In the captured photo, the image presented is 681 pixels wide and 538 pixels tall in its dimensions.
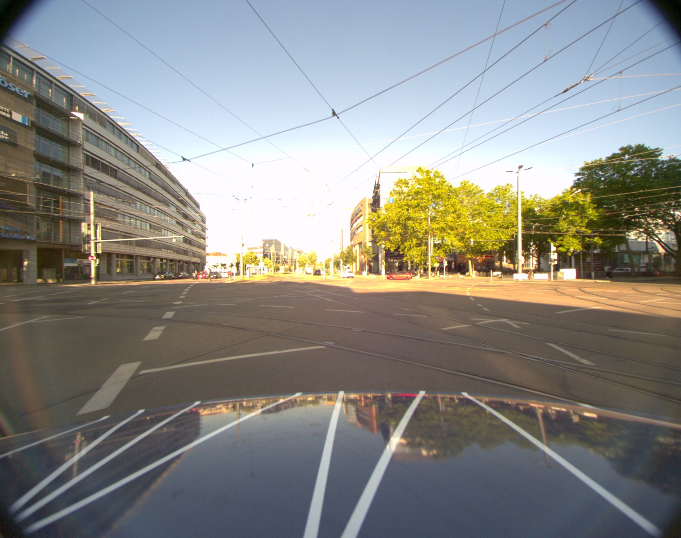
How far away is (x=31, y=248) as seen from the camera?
26577 mm

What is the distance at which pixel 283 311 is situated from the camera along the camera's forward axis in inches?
373

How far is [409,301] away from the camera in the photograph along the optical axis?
12249 millimetres

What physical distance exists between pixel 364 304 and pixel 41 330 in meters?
10.6

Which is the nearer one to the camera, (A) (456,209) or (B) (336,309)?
(B) (336,309)

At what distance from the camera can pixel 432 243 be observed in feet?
137

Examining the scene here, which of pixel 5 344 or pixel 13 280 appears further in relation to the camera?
pixel 13 280

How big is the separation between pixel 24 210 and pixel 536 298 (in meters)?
46.4

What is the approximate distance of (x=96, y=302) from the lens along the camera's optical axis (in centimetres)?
1260

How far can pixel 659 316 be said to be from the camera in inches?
326

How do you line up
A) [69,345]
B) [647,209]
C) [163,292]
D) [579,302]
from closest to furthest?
[69,345], [579,302], [163,292], [647,209]

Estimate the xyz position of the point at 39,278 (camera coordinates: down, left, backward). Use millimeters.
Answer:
(760, 34563, -27367)

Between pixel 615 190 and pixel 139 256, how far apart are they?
7773cm

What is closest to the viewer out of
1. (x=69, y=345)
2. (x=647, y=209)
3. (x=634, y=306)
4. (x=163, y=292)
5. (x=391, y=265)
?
(x=69, y=345)

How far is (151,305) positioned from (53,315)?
3055 millimetres

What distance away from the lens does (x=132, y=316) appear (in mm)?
8650

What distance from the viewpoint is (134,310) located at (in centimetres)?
1003

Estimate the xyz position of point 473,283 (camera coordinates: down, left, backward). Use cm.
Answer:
(128, -1380, -2507)

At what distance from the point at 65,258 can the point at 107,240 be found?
6.37 m

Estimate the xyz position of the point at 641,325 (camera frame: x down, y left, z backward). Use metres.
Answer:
(1.58, -8.83, -7.06)

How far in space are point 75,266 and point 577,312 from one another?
50388mm

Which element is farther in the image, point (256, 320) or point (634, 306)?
point (634, 306)

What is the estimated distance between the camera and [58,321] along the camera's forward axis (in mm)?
7908
